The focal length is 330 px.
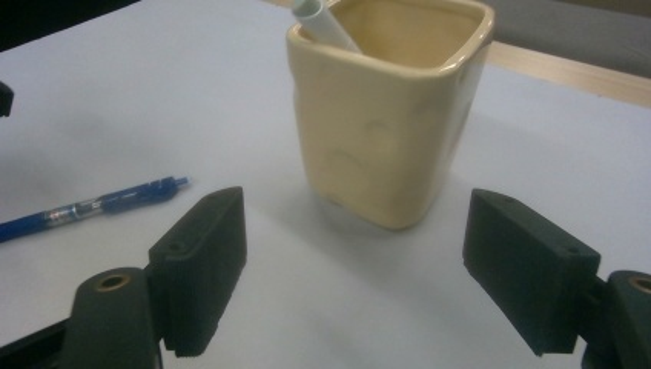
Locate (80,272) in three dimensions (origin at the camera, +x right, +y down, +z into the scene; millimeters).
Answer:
(-149, 54, 201)

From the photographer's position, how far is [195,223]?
0.08 meters

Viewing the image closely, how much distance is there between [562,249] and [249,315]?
15.6 cm

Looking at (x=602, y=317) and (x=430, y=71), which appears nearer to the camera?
(x=602, y=317)

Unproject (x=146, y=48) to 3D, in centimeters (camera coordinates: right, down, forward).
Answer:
(-21.2, -16.2, 39.4)

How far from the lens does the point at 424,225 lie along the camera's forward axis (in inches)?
8.46

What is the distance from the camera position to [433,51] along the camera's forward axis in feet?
0.64

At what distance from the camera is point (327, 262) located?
0.20 meters

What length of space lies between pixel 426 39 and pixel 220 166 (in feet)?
0.55

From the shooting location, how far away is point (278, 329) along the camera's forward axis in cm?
17.5

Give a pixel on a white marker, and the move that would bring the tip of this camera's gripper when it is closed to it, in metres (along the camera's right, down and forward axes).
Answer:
(326, 23), offset (-0.008, -0.074, 0.028)

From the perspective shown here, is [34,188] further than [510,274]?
Yes

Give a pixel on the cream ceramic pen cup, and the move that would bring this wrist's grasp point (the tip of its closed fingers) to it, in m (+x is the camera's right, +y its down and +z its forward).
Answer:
(392, 108), offset (0.019, -0.038, 0.028)

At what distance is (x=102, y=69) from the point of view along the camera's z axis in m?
0.36

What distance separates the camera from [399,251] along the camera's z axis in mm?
203

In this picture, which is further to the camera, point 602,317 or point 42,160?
point 42,160

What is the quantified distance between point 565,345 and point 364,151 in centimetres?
11.3

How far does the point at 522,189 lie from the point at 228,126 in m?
0.23

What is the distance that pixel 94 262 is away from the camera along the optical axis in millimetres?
206
